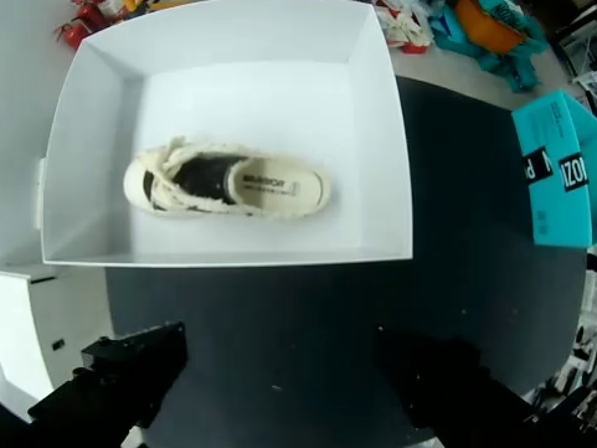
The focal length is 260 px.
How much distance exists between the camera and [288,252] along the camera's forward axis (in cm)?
33.0

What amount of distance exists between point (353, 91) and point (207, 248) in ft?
1.01

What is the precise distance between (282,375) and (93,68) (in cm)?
53.2

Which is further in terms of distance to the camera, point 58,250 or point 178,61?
point 178,61

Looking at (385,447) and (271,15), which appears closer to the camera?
(271,15)

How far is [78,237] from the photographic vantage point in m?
0.26

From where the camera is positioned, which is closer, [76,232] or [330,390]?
[76,232]

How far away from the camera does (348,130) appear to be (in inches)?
14.04

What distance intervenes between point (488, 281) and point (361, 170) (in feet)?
1.00

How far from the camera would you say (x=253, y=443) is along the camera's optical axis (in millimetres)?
325

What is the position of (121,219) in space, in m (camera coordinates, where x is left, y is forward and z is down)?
(0.261, 0.324, -0.010)

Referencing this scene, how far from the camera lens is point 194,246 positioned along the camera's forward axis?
0.33 metres

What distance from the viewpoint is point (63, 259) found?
0.724ft

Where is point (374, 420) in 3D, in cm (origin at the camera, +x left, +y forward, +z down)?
(-13.7, 34.3, 33.1)

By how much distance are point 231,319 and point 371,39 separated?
0.40 m

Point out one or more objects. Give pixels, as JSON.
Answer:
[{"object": "teal shoebox", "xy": [565, 168]}]

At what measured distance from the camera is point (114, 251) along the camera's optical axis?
321mm

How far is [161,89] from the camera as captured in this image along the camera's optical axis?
336 millimetres
